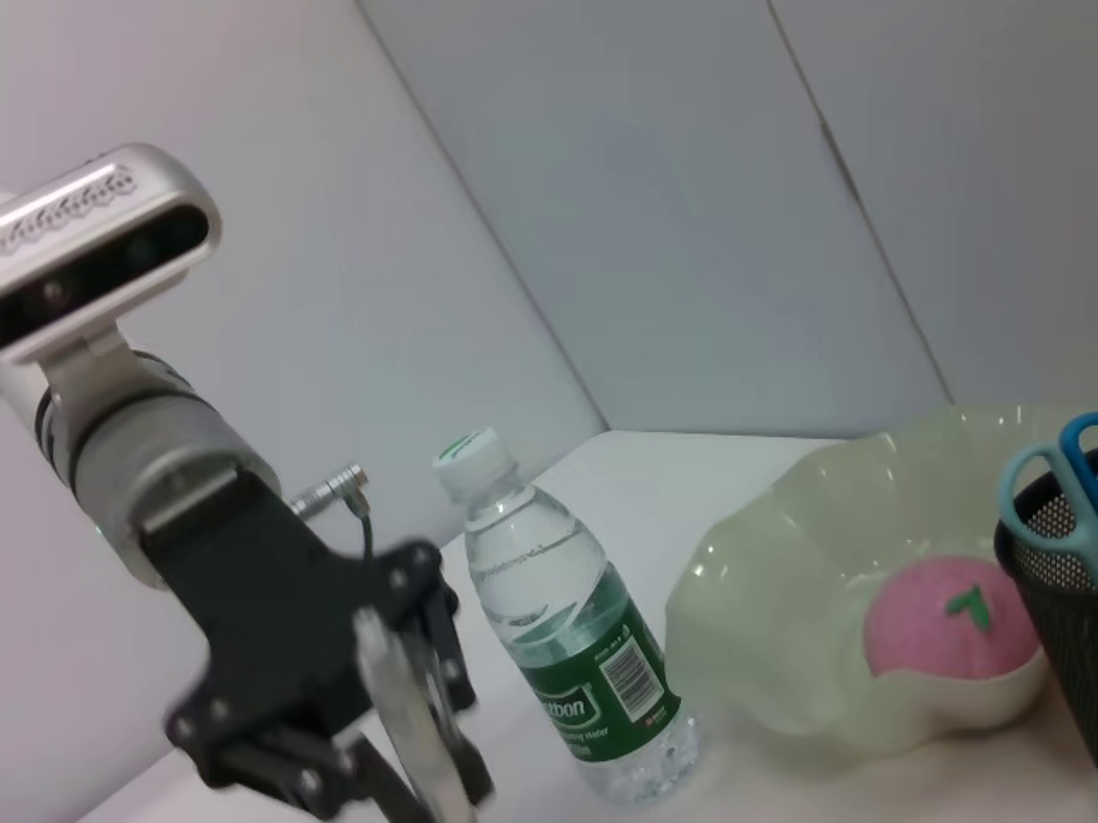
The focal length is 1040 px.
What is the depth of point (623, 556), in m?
0.71
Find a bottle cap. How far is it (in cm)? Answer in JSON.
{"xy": [474, 462], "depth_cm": 42.8}
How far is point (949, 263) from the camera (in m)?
0.55
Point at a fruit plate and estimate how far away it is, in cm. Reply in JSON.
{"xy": [776, 590], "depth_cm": 51.4}
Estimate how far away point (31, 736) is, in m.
0.80
